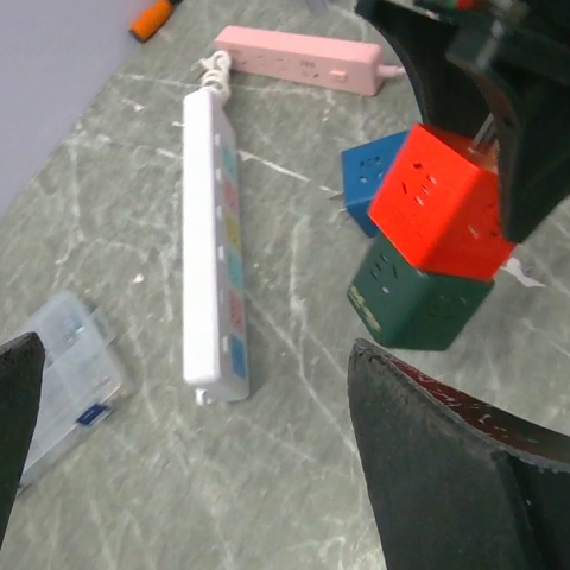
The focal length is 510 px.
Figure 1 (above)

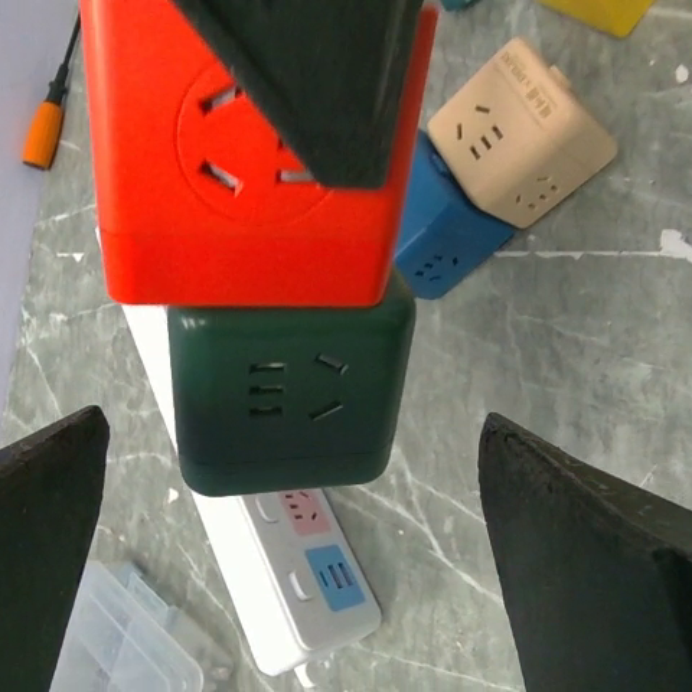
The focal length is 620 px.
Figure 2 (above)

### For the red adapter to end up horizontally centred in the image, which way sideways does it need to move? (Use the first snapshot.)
left

